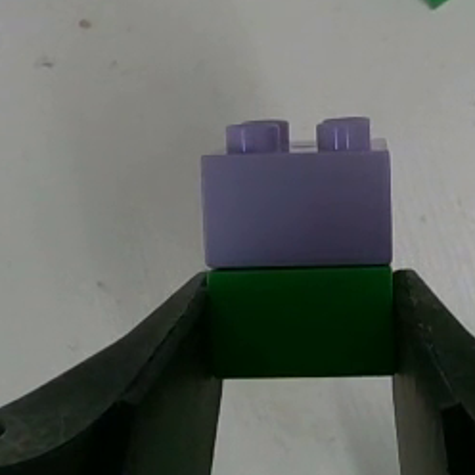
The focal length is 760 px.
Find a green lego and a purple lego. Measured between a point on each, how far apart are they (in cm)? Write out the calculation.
Green lego: pixel (282, 320), depth ≈ 12.8 cm
Purple lego: pixel (299, 203), depth ≈ 12.6 cm
Difference in the image plane ≈ 2.0 cm
Depth difference = 12.8 - 12.6 = 0.2 cm
Straight-line distance = sqrt(difference in the image plane^2 + depth difference^2) = sqrt(2.0^2 + 0.2^2) = 2.0 cm
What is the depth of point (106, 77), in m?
0.361
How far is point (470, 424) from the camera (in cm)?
7.6
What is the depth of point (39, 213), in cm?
36.5
